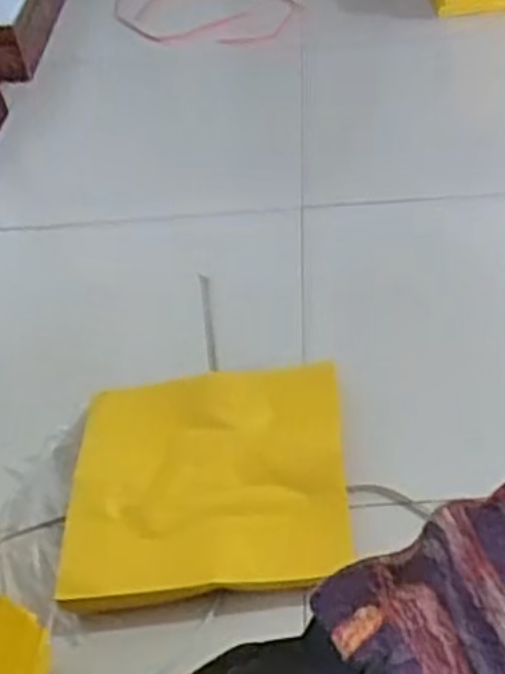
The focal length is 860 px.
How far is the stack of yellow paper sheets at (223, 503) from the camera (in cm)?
101.5
